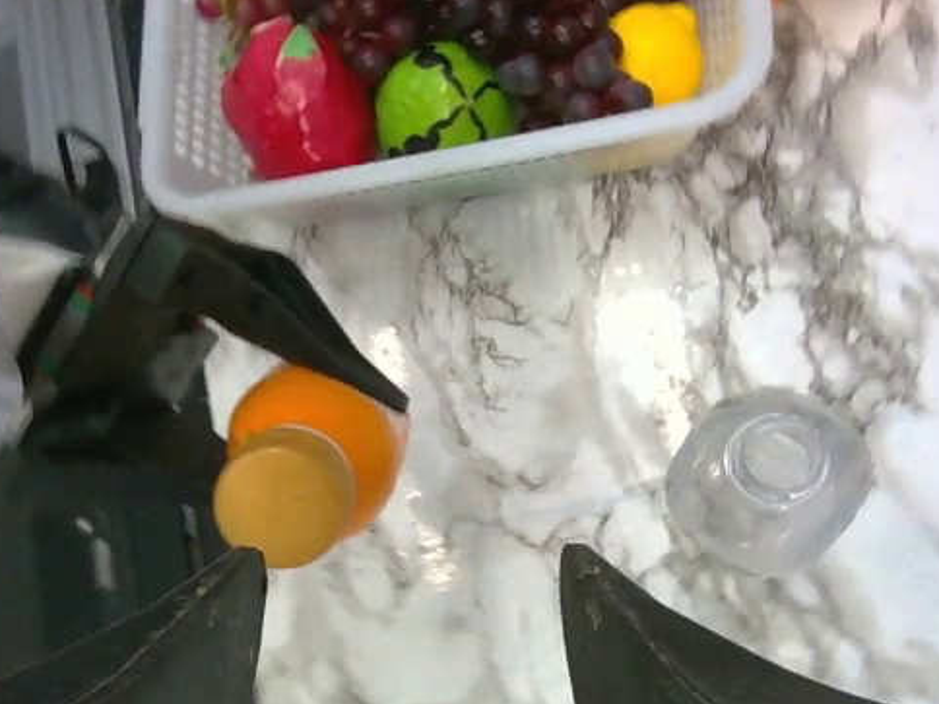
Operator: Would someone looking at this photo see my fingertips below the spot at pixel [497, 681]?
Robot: No.
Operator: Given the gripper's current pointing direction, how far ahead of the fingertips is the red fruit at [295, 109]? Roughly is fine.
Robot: Approximately 36 centimetres.
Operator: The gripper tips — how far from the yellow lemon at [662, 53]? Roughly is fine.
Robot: Roughly 36 centimetres.
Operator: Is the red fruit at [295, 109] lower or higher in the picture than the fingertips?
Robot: Higher.
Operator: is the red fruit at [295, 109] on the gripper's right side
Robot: no
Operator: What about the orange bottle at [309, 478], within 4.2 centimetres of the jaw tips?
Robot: no
